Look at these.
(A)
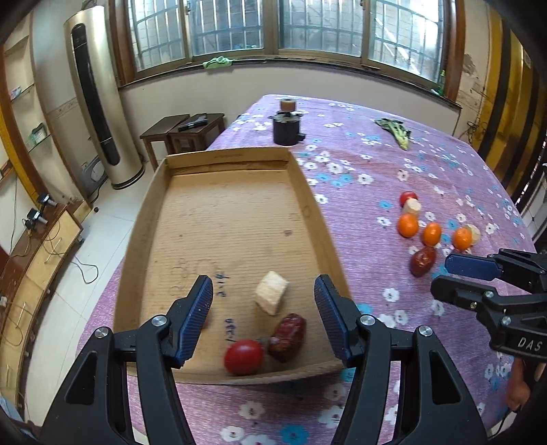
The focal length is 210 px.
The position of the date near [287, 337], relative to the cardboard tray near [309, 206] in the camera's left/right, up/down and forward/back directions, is 0.038 m left, 0.114 m down and 0.105 m back.
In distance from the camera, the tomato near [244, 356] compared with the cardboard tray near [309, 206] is closer.
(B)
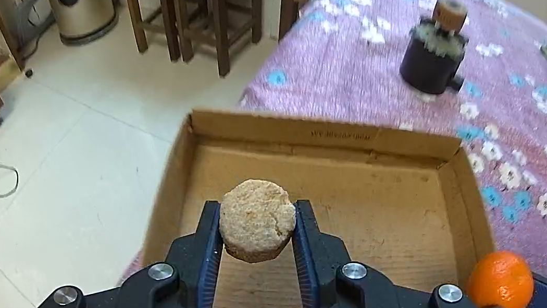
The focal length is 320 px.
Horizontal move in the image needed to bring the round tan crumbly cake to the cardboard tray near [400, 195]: right.
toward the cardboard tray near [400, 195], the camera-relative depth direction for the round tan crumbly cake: farther
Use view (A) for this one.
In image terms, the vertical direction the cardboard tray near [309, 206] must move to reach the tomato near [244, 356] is down.
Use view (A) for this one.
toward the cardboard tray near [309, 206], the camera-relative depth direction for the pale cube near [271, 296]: farther
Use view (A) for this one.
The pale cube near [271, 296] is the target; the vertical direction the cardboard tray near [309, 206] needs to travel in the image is down.
